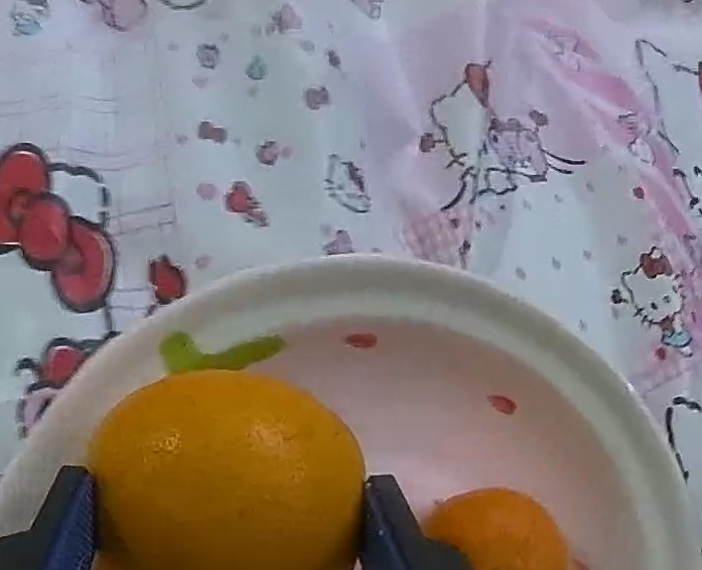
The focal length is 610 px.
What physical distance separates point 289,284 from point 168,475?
71 millimetres

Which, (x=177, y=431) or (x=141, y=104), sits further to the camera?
(x=141, y=104)

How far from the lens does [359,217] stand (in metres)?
0.187

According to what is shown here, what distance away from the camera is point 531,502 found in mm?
147

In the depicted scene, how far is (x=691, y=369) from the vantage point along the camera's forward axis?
19.3 cm

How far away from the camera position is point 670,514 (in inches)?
6.29

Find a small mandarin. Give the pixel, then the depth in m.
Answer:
(504,550), 0.137 m

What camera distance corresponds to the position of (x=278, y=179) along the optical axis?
183mm

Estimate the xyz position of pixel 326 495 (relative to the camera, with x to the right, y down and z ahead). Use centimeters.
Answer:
(-0.4, 3.7, 10.5)

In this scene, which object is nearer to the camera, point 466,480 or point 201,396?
point 201,396

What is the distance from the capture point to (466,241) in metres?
0.199

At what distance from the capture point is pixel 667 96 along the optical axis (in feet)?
0.809

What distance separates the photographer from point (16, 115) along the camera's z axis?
0.172 meters

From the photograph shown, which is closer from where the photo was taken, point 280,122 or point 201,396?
point 201,396

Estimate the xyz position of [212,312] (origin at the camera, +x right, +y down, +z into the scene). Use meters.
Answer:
(-0.035, 0.007, 0.152)

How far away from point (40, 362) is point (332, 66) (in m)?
0.132

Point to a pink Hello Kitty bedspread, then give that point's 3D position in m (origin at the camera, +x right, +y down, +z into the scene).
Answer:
(122, 42), at (-0.077, -0.088, 0.194)

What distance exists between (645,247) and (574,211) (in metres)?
0.030

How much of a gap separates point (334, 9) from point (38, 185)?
0.129 metres

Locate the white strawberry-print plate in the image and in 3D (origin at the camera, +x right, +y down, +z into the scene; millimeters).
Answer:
(599,389), at (76, 29, 172)
